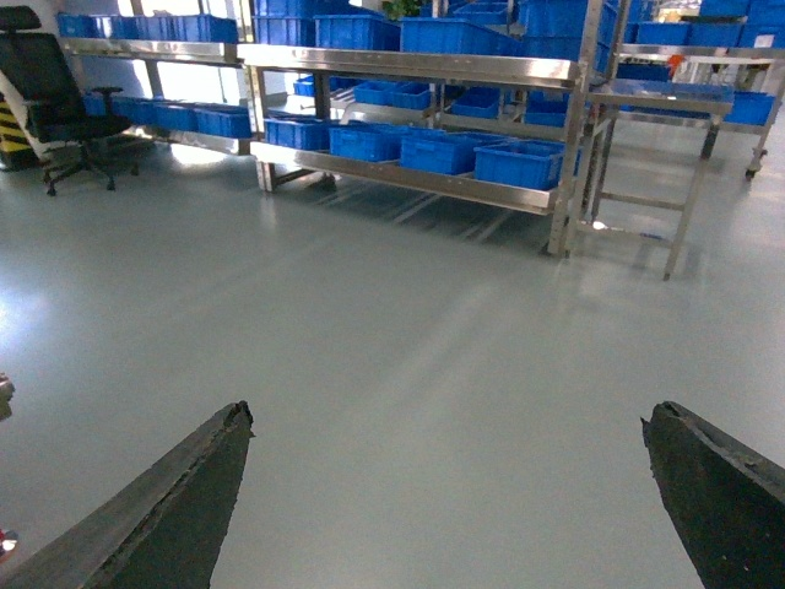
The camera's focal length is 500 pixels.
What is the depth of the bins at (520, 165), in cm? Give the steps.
Physical span ≈ 40.0 cm
Edge pixels: (475, 165), (561, 165)
Apparent span = 561 - 475 = 86 px
Distance = focal length * physical span / apparent span = 500 * 40.0 / 86 = 232.6 cm
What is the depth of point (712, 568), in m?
0.08
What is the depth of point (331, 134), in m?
2.66
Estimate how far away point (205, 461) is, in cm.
7.9
